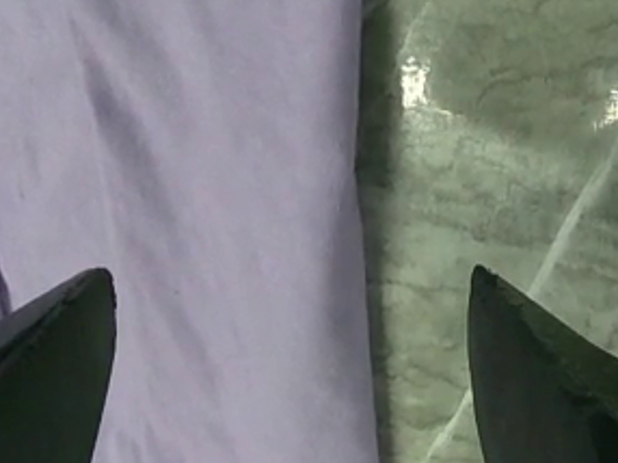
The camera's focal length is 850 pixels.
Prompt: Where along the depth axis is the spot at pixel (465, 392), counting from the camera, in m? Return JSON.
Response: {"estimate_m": 0.202}

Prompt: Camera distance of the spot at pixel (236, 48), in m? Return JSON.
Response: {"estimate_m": 0.184}

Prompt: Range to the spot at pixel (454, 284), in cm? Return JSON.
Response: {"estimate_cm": 19.0}

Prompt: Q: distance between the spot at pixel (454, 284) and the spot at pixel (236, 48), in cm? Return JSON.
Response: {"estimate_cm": 7.1}

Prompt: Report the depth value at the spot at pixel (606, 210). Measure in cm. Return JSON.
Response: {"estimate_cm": 16.3}

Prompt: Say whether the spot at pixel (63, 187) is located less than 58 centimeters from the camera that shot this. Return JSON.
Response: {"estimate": true}

